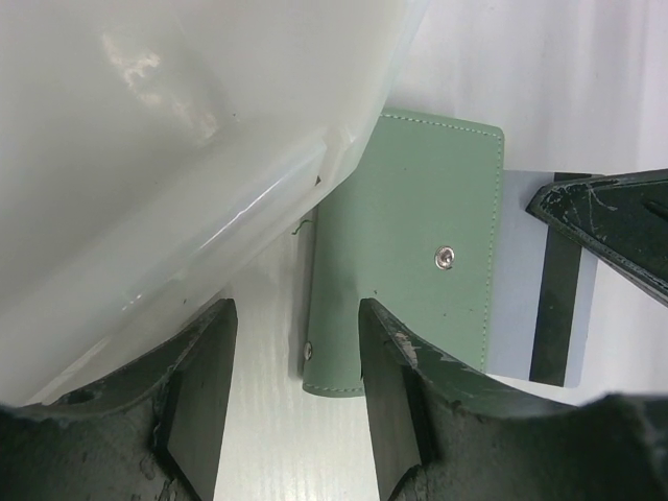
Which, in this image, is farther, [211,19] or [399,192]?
[399,192]

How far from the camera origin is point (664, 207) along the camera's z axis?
0.17m

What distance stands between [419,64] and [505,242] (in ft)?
0.27

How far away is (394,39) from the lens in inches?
7.28

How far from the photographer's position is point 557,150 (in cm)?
27.7

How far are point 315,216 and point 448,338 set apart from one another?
6.7cm

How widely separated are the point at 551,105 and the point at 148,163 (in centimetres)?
23.3

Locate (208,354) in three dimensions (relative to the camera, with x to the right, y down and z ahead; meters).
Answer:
(-0.029, 0.024, 0.103)

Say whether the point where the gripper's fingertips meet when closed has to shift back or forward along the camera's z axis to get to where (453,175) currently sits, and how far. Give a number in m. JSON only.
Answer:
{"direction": "forward", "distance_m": 0.028}

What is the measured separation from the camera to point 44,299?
112mm

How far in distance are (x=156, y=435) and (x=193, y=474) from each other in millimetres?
27

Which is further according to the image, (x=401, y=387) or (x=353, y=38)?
(x=353, y=38)

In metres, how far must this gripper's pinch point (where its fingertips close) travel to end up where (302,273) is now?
0.02

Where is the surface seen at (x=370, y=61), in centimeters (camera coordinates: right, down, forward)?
(1.4, -7.4, 17.8)

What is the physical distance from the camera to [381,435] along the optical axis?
0.11m

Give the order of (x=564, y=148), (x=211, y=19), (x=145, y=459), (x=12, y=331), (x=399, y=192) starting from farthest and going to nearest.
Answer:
(x=564, y=148) → (x=399, y=192) → (x=211, y=19) → (x=12, y=331) → (x=145, y=459)

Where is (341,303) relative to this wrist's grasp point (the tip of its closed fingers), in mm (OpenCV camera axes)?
(15, 0, 13)

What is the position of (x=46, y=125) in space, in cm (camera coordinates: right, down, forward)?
(-7.5, -3.2, 11.1)

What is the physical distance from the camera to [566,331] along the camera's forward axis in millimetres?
182

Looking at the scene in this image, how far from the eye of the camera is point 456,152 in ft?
0.58

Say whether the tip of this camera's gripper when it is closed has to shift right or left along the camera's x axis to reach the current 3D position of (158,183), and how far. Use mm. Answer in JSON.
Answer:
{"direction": "left", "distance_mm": 40}

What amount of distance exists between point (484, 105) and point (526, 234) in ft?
0.26

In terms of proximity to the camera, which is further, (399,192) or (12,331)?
(399,192)

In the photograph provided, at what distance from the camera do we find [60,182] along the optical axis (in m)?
0.11

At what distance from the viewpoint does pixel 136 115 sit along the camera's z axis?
12.5cm

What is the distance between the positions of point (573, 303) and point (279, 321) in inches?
4.50

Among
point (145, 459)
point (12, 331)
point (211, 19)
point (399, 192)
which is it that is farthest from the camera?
point (399, 192)
